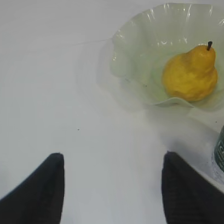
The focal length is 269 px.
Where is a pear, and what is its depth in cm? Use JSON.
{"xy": [190, 75], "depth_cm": 35.2}
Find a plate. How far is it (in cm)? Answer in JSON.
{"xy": [136, 44], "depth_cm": 45.0}
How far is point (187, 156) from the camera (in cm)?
34.7
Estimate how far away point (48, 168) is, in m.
0.099
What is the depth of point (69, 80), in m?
0.452
